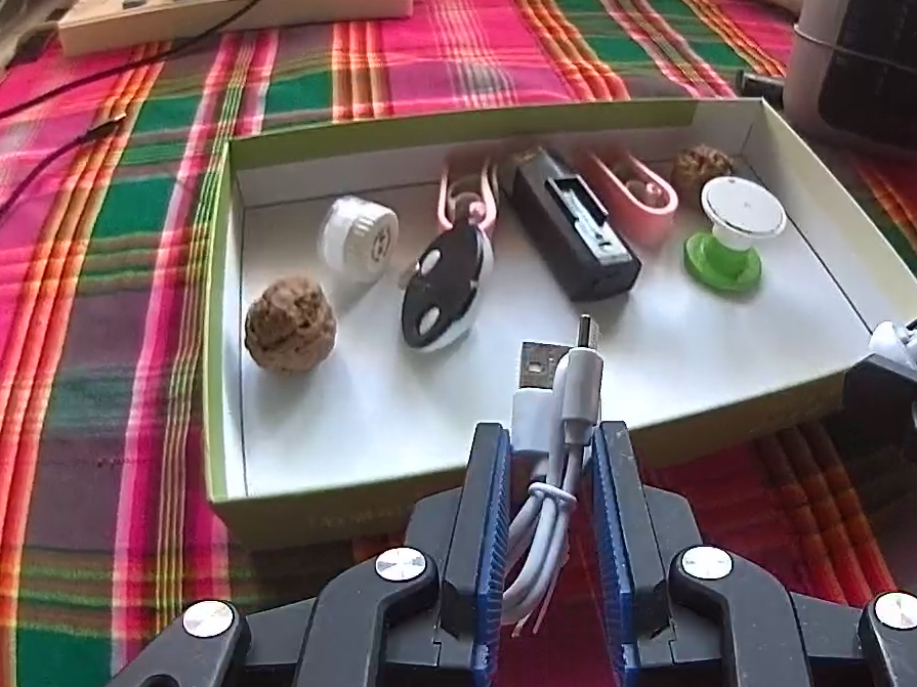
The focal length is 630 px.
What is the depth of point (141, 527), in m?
0.148
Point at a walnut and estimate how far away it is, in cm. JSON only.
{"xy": [289, 323], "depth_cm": 17.2}
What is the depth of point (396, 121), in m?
0.231
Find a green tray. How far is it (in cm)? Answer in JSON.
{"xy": [219, 301], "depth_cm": 17.5}
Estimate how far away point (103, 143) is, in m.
0.260
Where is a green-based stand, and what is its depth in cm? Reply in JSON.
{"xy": [726, 234], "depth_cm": 22.7}
